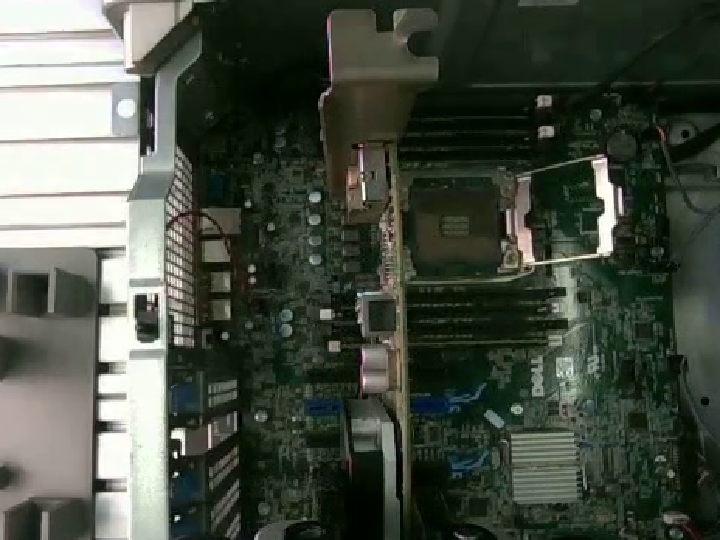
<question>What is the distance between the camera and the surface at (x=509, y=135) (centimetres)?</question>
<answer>41.5 cm</answer>
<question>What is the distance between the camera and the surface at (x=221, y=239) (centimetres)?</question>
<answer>37.6 cm</answer>
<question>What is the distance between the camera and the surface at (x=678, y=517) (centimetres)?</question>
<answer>38.2 cm</answer>
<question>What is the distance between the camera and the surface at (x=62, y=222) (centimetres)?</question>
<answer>42.3 cm</answer>
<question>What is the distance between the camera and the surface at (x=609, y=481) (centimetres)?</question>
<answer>38.8 cm</answer>
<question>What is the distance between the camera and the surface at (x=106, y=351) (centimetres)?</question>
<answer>41.2 cm</answer>
